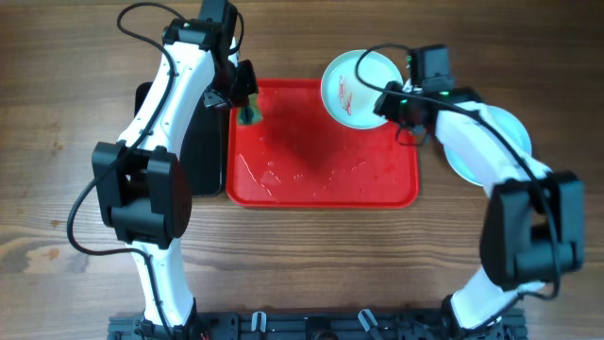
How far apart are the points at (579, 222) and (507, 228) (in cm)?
8.0
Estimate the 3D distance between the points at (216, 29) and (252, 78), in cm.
17.5
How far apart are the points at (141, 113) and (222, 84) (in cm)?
23.1
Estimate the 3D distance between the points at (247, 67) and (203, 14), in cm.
13.3
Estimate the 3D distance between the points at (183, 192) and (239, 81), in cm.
29.3
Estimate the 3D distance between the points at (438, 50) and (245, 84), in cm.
32.9
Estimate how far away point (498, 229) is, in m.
0.467
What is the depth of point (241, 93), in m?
0.767
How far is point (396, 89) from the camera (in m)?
0.794
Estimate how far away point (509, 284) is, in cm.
46.7
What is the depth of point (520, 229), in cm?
45.3
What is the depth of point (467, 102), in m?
0.608
